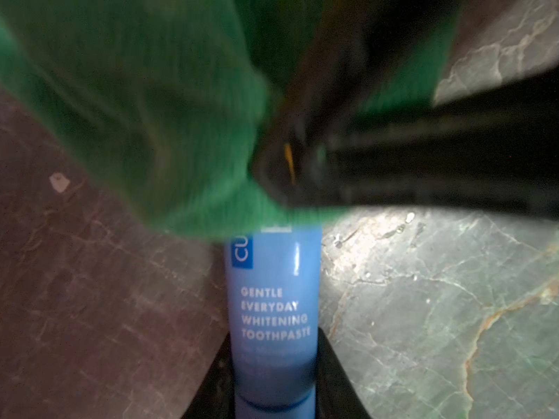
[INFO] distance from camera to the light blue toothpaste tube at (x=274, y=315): 69 millimetres
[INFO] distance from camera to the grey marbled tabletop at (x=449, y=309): 101 millimetres
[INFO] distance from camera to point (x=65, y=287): 93 millimetres
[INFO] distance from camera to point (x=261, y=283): 70 millimetres
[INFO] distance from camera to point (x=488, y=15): 89 millimetres
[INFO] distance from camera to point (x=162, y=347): 97 millimetres
